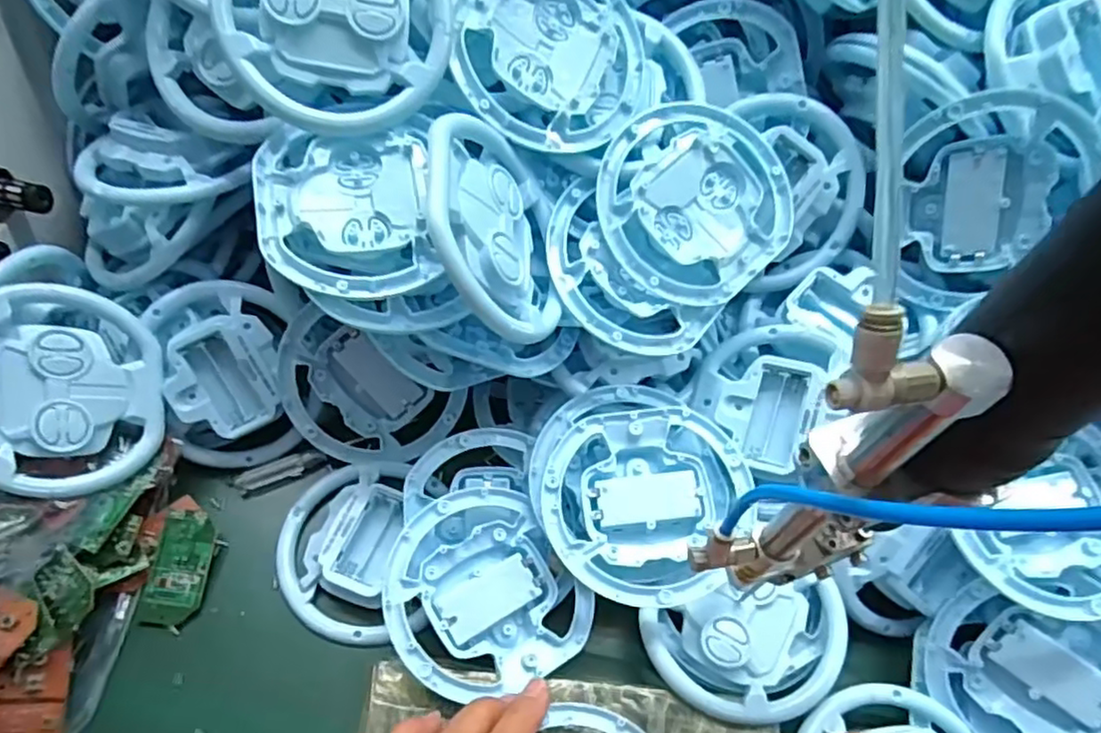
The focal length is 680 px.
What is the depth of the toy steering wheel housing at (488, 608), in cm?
34.7
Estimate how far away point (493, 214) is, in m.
0.31
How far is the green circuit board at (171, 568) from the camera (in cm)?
36.8
